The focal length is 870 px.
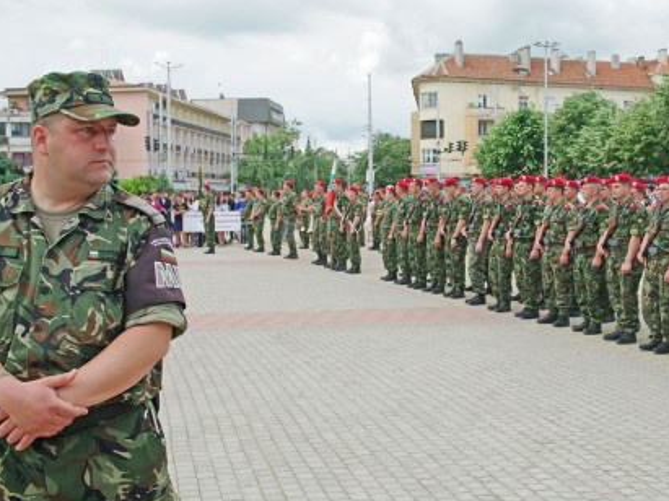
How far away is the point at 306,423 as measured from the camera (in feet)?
22.0

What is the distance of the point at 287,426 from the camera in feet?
21.7

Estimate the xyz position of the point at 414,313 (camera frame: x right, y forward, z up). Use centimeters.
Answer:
(119, 1300, -94)

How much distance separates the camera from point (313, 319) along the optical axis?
12306 mm

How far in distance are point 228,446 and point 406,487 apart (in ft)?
4.93

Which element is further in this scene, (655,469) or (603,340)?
(603,340)

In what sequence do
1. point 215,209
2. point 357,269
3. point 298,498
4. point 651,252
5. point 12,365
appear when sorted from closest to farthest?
point 12,365, point 298,498, point 651,252, point 357,269, point 215,209

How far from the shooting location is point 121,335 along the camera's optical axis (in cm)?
251

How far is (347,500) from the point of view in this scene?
4963 mm

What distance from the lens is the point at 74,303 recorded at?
2.52 m

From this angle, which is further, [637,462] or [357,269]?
[357,269]

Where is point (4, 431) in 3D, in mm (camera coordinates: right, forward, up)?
(-907, 2454, -499)

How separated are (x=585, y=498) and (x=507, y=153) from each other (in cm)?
6126

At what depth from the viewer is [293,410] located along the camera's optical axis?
23.3ft

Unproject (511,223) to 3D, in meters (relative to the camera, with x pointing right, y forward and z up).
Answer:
(2.67, 13.01, 0.40)

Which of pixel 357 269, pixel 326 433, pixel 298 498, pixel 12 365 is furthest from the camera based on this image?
pixel 357 269

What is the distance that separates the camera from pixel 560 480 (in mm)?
5191

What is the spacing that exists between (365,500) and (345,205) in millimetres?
15861

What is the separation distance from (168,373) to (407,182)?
9.88 metres

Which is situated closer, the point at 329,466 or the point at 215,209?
the point at 329,466

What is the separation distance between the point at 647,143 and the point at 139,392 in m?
46.0

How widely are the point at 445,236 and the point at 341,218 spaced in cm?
533

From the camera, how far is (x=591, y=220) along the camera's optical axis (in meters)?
11.1
